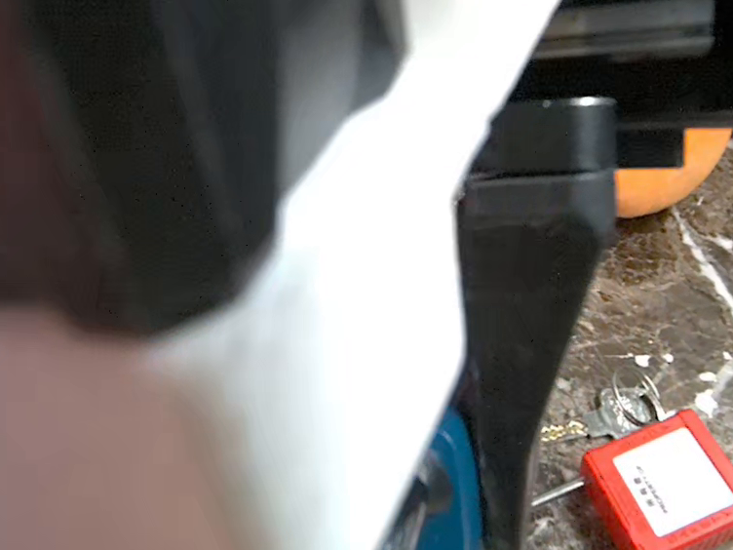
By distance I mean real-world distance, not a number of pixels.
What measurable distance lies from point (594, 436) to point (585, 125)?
0.207m

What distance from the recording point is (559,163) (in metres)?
0.088

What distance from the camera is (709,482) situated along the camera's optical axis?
23.4 cm

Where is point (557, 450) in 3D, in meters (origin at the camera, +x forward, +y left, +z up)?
(0.269, -0.076, -0.064)

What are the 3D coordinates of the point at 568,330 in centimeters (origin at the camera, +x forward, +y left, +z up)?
(9.8, -3.0, -0.7)

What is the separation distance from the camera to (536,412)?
106mm

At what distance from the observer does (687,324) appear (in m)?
0.291

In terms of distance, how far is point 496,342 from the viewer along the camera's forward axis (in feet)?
0.333

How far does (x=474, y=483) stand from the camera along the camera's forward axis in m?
0.118

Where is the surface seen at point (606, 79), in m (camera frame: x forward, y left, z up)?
(0.099, -0.037, 0.028)

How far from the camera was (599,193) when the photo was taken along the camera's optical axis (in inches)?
3.45

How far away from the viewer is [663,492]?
0.234m

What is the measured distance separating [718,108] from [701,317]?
219 mm

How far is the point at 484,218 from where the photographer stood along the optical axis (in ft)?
0.299
